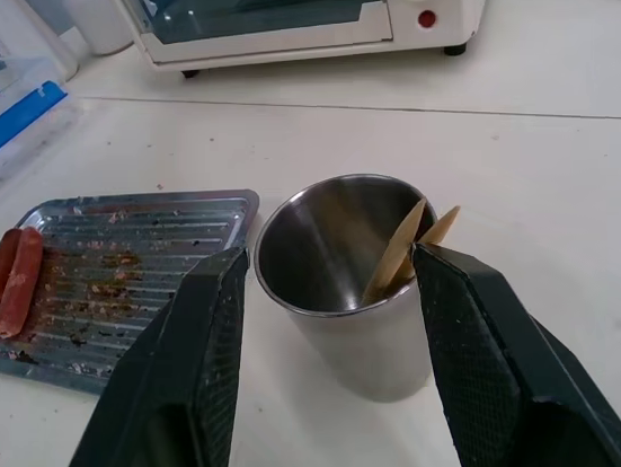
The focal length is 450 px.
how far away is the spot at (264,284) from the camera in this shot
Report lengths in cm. 15.0 cm
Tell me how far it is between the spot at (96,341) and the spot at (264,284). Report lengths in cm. 15.8 cm
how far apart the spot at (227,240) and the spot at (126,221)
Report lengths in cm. 9.5 cm
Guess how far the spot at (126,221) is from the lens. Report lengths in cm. 32.3 cm
